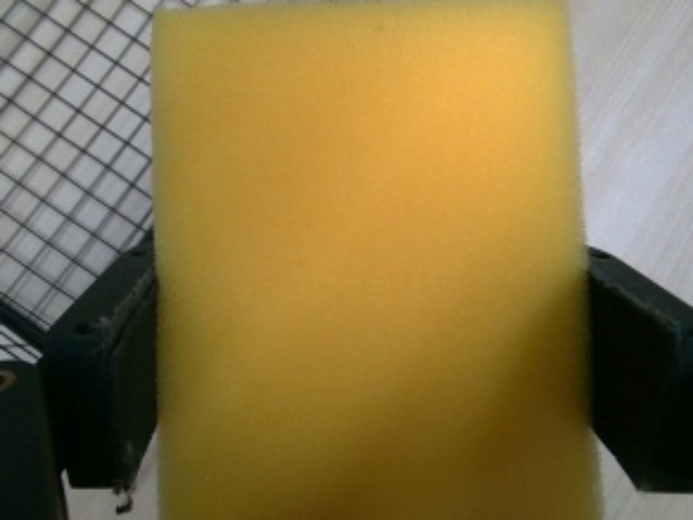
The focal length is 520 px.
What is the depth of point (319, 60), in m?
0.080
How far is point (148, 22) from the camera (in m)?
0.223
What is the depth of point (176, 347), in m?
0.081
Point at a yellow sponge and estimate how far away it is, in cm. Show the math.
Position in the image: (373, 347)
Endpoints: (157, 266), (582, 256)
Size in the image = √((582 - 157)² + (266 - 256)²) = 425 px
Physical size ≈ 6.7 cm
Depth = focal length · physical size / size in the image = 520 · 6.7 / 425 = 8.2 cm
